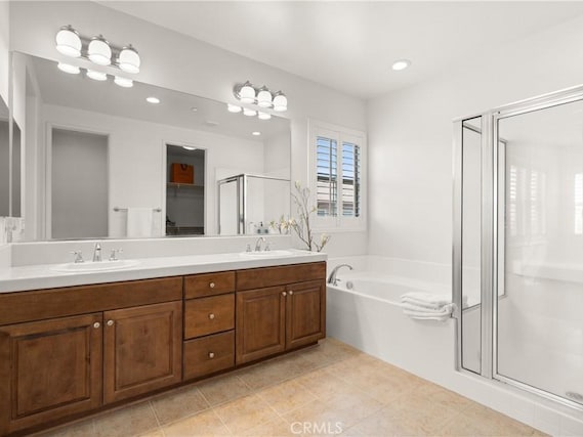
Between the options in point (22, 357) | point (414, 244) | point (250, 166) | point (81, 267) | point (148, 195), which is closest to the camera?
point (22, 357)

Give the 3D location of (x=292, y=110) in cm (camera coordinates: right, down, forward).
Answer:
(1, -112, 326)

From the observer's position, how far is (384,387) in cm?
219

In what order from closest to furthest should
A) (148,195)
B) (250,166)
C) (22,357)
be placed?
(22,357) < (148,195) < (250,166)

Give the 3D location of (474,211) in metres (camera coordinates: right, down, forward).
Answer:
(1.20, -0.05, 2.12)

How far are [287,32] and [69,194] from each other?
2056 mm

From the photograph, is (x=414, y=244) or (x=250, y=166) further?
(x=414, y=244)

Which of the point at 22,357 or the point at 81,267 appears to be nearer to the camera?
the point at 22,357

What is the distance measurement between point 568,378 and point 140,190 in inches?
117

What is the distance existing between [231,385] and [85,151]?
6.30 ft

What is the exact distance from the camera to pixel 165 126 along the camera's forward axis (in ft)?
8.15

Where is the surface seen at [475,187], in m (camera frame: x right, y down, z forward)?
(1.21, -0.20, 2.13)

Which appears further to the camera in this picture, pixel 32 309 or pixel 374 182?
pixel 374 182

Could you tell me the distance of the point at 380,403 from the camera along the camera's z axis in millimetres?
1999

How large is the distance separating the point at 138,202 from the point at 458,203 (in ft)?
7.53

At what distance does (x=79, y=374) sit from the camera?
5.32 feet

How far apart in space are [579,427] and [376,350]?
1242 millimetres

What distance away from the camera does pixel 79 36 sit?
2090 millimetres

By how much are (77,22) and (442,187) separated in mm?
3358

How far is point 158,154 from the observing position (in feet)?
8.01

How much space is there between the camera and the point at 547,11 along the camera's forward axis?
7.71 feet

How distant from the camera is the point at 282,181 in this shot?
3180 mm

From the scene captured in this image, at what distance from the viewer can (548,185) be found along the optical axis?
1951 millimetres
